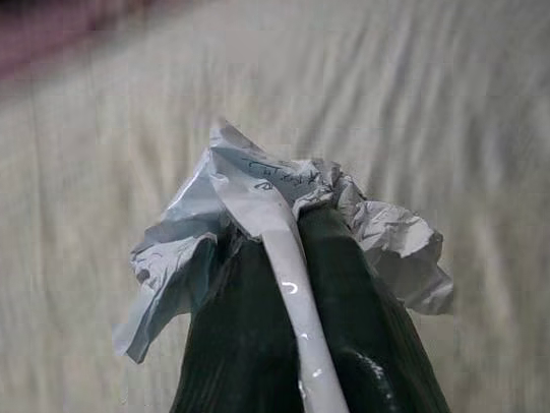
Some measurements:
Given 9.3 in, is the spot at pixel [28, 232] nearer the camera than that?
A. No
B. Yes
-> A
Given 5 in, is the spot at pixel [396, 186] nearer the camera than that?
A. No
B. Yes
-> A
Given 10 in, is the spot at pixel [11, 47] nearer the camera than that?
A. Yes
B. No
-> B
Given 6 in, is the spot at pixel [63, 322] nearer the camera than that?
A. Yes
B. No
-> B
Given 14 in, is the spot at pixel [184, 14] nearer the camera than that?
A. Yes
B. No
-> B
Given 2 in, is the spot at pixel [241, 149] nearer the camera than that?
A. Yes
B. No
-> B
